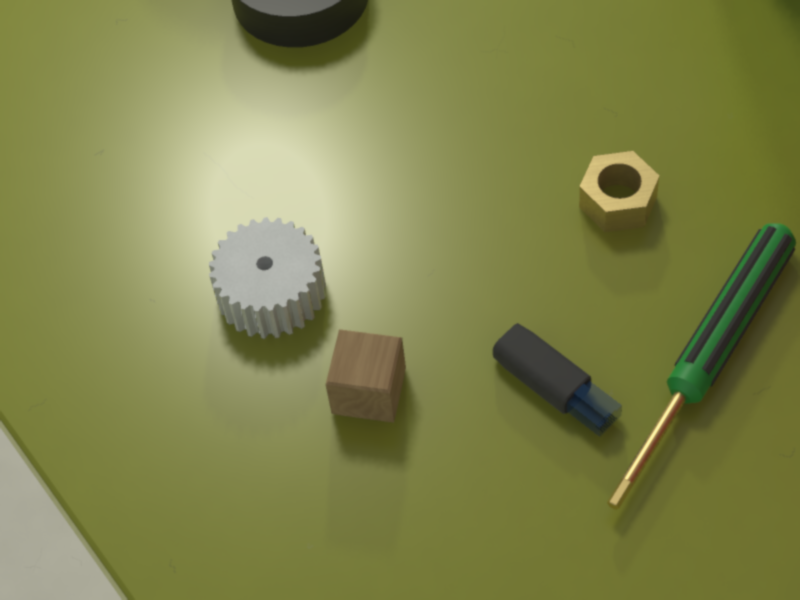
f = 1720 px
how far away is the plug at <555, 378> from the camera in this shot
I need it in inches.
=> 23.4 inches.
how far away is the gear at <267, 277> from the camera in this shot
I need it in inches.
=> 24.3 inches.
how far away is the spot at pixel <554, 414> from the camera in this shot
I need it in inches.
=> 23.6 inches.
